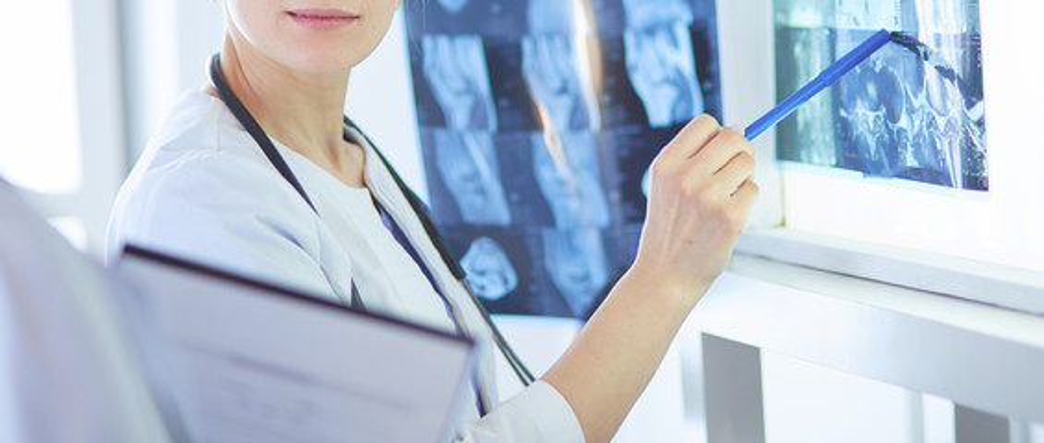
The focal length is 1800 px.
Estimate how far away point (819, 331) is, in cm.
122.0
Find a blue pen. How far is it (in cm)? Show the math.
Pixel: (819, 83)
Edges: (747, 135), (889, 32)
Span in pixels = √((889 - 747)² + (135 - 32)²) = 175 px
Physical span ≈ 11.7 cm
Depth = focal length × physical span / span in pixels = 1800 × 11.7 / 175 = 120.3 cm
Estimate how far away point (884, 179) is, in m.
1.239
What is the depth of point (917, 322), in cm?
114.2
